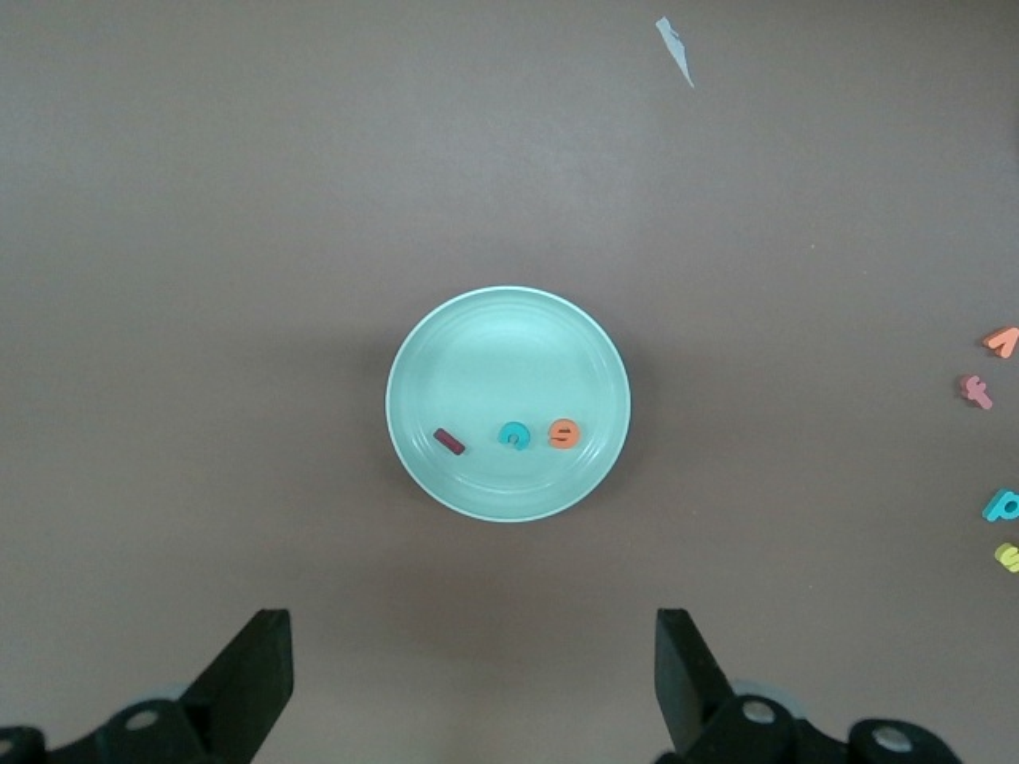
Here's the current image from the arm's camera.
Q1. Would a 30 cm slot accommodate the green plate widthwise?
A1. yep

Q2. What's the depth of the green plate in this frame?
A2. 51.0 cm

